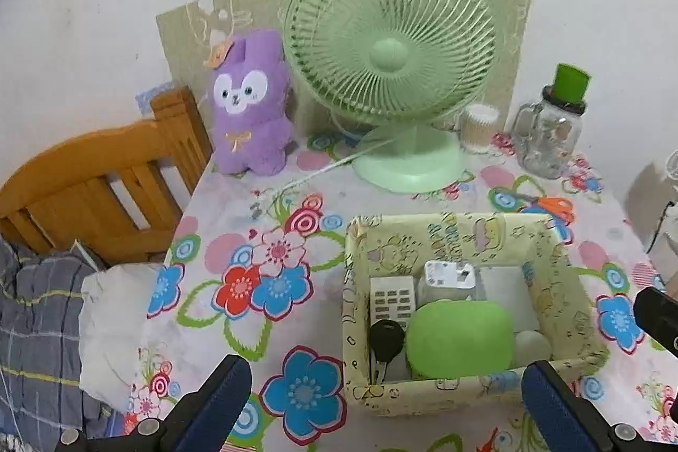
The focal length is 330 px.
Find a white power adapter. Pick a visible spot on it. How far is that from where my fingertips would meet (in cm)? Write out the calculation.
Where the fingertips would meet: at (383, 349), depth ~ 13.1 cm
White power adapter: at (448, 274), depth ~ 29.1 cm
Forward = object depth - fingertip depth = 29.1 - 13.1 = 16.0 cm
Right of the fingertips ~ 5.8 cm
Down from the fingertips ~ -2.6 cm
Straight-line distance = sqrt(forward**2 + right**2 + down**2) = sqrt(16.0**2 + 5.8**2 + (-2.6)**2) = 17.2 cm
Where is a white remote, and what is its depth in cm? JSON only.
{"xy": [392, 299], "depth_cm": 31.6}
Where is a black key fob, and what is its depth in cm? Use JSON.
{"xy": [387, 339], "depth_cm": 28.5}
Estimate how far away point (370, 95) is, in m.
0.30
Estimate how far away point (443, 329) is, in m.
0.27
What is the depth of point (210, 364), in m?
0.30
